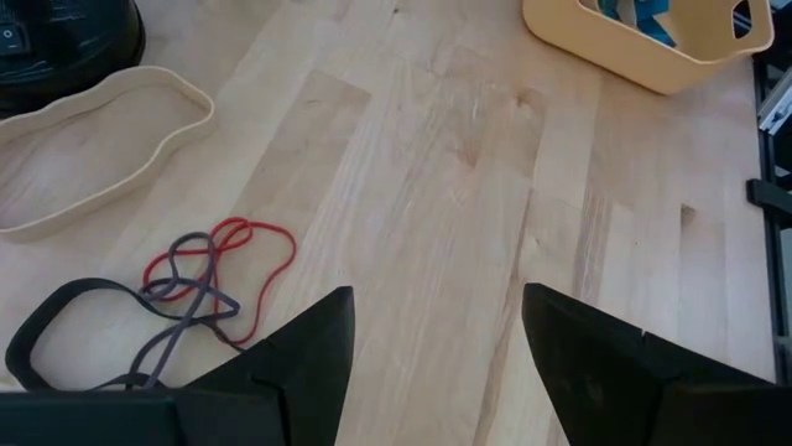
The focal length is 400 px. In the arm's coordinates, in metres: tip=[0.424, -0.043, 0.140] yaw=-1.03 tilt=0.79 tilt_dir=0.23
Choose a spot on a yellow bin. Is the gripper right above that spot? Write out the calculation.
Yellow bin: at (661, 67)
Spot straight below the gripper: (345, 349)
Gap right in the image ≈ 0.262 m
Gap up in the image ≈ 0.244 m
Image right, in the arm's axes = (cos(yaw), sin(yaw)) = (cos(-1.03), sin(-1.03)) = (0.515, -0.857)
Image up, in the arm's axes = (-sin(yaw), cos(yaw)) = (0.857, 0.515)
Move = gap right * image right + gap up * image up = 0.262 * (0.515, -0.857) + 0.244 * (0.857, 0.515) = (0.344, -0.099) m
Goal = tip + move = (0.424, -0.043) + (0.344, -0.099) = (0.768, -0.142) m
Distance to move = sqrt(0.344^2 + (-0.099)^2) = 0.358 m
Lined up (within 0.02 m)? 0.358 >= 0.02, so no
